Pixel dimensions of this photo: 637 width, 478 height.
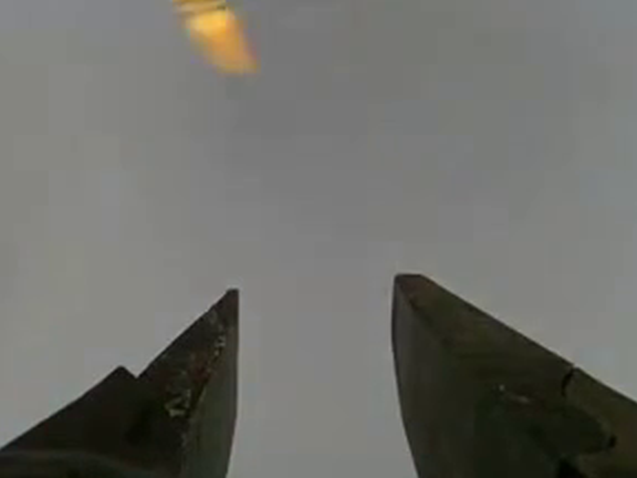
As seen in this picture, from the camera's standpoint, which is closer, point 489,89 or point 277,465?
point 277,465

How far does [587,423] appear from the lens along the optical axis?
6.7 cm

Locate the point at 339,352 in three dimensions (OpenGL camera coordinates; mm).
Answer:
(6, -35, -228)

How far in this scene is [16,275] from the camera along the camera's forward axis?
219 millimetres

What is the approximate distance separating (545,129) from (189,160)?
132 mm

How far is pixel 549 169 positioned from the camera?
26.7cm

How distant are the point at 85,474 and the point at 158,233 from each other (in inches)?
7.87

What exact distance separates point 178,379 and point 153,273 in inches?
6.32

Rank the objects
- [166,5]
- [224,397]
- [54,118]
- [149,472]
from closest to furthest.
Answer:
[149,472], [224,397], [54,118], [166,5]

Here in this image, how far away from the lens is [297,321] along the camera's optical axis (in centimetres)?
22.9

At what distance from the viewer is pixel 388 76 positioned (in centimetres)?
27.1

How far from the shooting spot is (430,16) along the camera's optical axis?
28.6cm

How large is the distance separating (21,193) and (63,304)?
0.042m

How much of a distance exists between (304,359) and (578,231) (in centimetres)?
10.7

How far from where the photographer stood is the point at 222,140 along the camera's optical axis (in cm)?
24.9

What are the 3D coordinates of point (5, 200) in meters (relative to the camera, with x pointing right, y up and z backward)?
(-0.104, 0.013, -0.227)

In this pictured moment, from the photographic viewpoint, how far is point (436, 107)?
0.883ft

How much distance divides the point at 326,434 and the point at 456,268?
0.070 metres

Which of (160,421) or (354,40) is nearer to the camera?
(160,421)

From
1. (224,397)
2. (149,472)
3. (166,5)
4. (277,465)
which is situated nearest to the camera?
(149,472)

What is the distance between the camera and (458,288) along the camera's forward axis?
0.797ft

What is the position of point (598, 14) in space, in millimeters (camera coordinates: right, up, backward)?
(113, 92, -300)

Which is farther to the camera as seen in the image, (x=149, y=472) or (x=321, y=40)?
(x=321, y=40)
